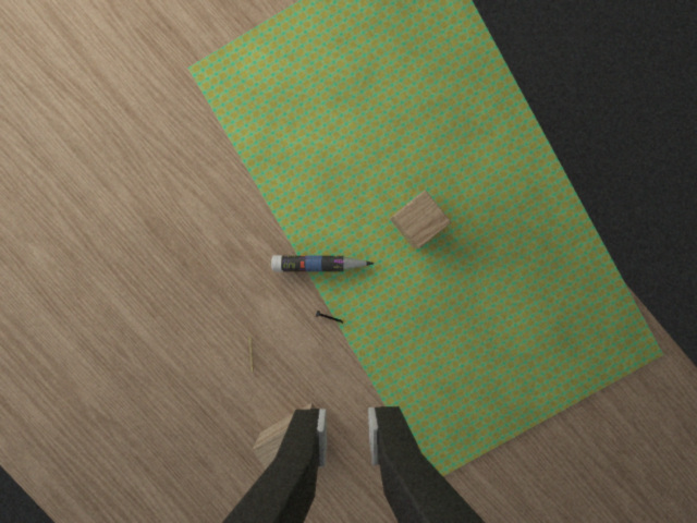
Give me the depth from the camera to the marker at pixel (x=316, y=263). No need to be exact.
Approximately 0.38 m.

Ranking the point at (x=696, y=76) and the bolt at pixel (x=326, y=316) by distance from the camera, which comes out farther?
The point at (x=696, y=76) is the more distant one.

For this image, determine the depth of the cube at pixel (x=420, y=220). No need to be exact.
0.36 m or so.

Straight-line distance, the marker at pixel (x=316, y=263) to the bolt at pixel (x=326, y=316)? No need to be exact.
Roughly 0.06 m.

